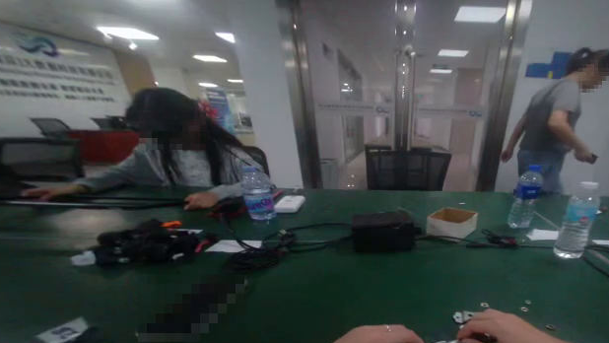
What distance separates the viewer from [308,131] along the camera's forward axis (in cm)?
315.8

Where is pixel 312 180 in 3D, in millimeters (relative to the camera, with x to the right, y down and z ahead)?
(88, 109, 3271)

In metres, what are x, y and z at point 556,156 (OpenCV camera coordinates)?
(1.383, -0.171, 1.517)

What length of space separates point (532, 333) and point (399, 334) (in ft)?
0.486

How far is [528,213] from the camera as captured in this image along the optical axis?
710 mm

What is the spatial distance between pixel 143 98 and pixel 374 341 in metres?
1.325

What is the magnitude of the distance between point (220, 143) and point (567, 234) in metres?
1.359

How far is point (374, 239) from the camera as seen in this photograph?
0.655 meters

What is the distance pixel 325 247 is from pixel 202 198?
573 mm

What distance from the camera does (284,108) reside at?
3.004 meters

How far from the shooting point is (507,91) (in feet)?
8.348

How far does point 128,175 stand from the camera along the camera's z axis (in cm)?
164.9

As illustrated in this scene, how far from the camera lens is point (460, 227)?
0.691 metres

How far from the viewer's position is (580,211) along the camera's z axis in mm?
499

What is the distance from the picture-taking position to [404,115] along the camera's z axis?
2.780 meters

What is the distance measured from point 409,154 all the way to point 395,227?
2.317 metres

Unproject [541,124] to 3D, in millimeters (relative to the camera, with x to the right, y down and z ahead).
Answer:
(1303, -398, 1593)
